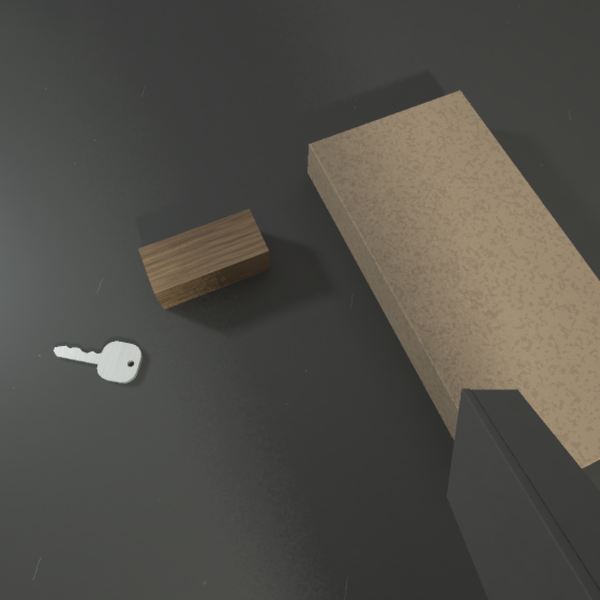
**Question:** Based on this photo, what's the distance between the box at pixel 467,265 and the key at pixel 108,360? In mm, please.
**Answer:** 213 mm

**Question:** Does the gap between the lens and the spot at pixel 228,417 exceed 400 mm? Write 1 for yes and 0 for no.
**Answer:** 0

**Question:** What is the distance between the camera and the spot at pixel 101,578? In mm, please.
**Answer:** 260 mm

**Question:** Roughly how far is the spot at pixel 228,417 from the block at pixel 205,258 in the actual scene? In mm, please.
**Answer:** 92 mm

**Question:** Under 500 mm from the camera, the key at pixel 108,360? Write 1 for yes and 0 for no.
**Answer:** 1

**Question:** Measure how far the spot at pixel 101,578 and the spot at pixel 360,215 are from each other. In mm, please.
**Answer:** 237 mm

**Question:** checking depth order, the box at pixel 467,265 or the spot at pixel 272,213 nearer the camera?
**Answer:** the box at pixel 467,265

**Question:** The spot at pixel 156,224 or the spot at pixel 321,507: which one is farther away from the camera?
**Answer:** the spot at pixel 156,224

